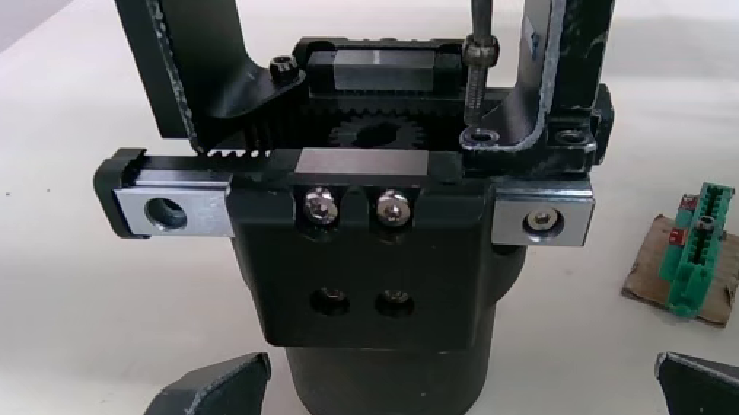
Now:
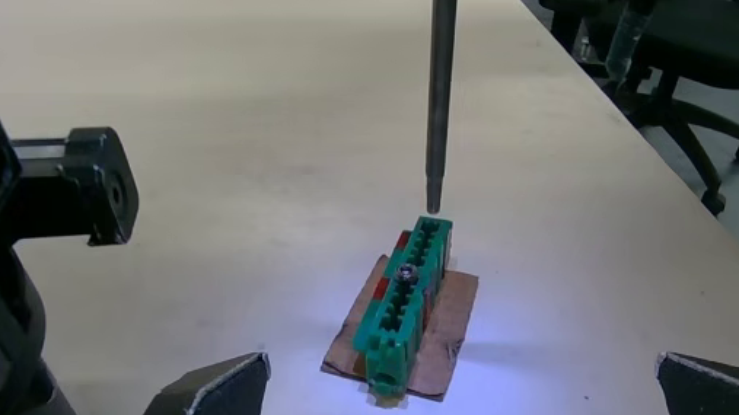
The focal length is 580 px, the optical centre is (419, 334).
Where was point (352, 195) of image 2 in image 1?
[623, 164]
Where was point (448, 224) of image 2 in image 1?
[729, 190]
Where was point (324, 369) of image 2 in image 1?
[624, 293]
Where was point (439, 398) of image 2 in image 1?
[724, 326]
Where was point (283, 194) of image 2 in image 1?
hidden
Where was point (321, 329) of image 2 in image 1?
[617, 265]
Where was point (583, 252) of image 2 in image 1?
out of view
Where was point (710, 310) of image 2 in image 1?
out of view
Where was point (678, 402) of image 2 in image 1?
on the gripper
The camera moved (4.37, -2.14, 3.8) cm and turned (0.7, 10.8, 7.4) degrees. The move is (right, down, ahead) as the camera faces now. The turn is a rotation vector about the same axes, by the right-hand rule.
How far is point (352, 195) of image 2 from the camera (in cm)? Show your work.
Match in image 1: (623, 164)
Lens distortion: small
With the camera's turn undone = (623, 164) rotated by (-0.7, -10.8, -7.4) degrees = (485, 162)
Shift in x = 485 − 352 = 133 px
Pixels from centre = 485 − 419 = 66 px
Depth = (focal length × move right − pixels from centre × move ahead) / shift = (580 × 4.37 − 66 × 3.8) / 133 = (2534.6 − 250.8) / 133 = 2283.8 / 133 = 17.2 cm
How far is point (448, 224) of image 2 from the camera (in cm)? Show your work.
Match in image 1: (729, 190)
Lens distortion: small
With the camera's turn undone = (729, 190) rotated by (-0.7, -10.8, -7.4) degrees = (581, 179)
Shift in x = 581 − 448 = 133 px
Pixels from centre = 581 − 419 = 162 px
Depth = (focal length × move right − pixels from centre × move ahead) / shift = (580 × 4.37 − 162 × 3.8) / 133 = (2534.6 − 615.6) / 133 = 1919 / 133 = 14.4 cm
